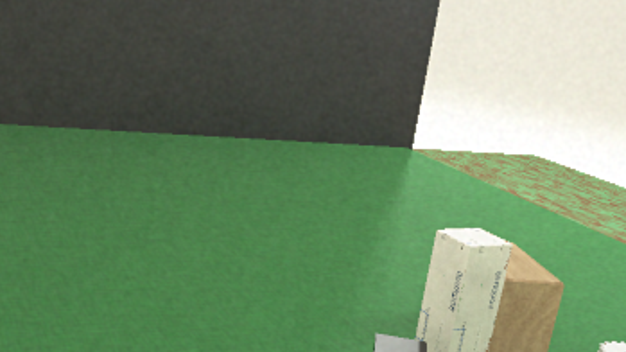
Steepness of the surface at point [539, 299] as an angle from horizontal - 90 degrees
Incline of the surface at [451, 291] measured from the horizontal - 89 degrees
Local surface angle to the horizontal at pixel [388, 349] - 1 degree
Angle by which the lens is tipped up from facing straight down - 77 degrees
